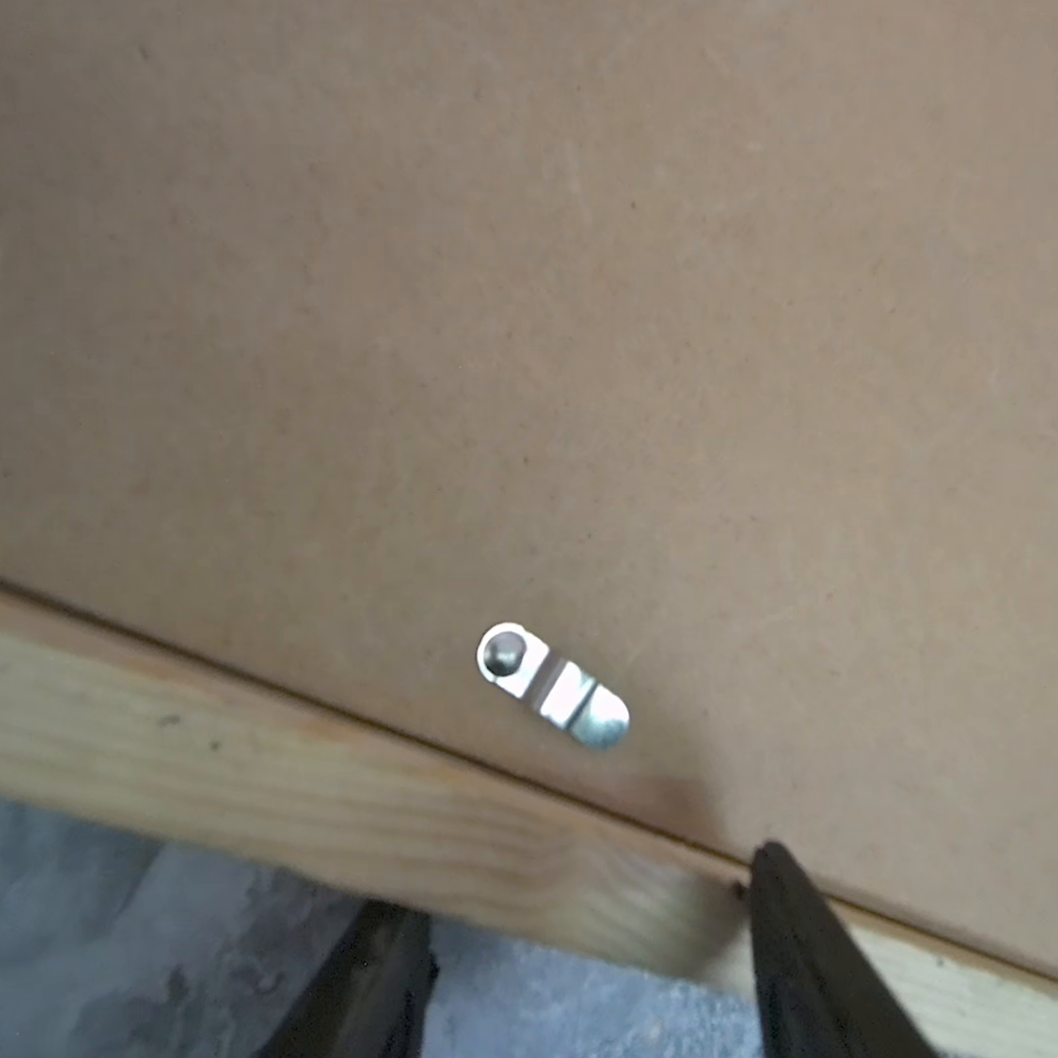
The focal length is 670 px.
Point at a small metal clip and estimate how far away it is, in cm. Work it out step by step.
Location: (523, 666)
Edge pixels: (482, 638), (624, 734)
Size in pixels = sqrt((624 - 482)^2 + (734 - 638)^2) = 171 px
Real size ≈ 2.5 cm
Depth = focal length * real size / size in pixels = 670 * 2.5 / 171 = 9.8 cm
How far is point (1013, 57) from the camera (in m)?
0.133
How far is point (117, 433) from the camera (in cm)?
8.0
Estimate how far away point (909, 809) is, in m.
0.120
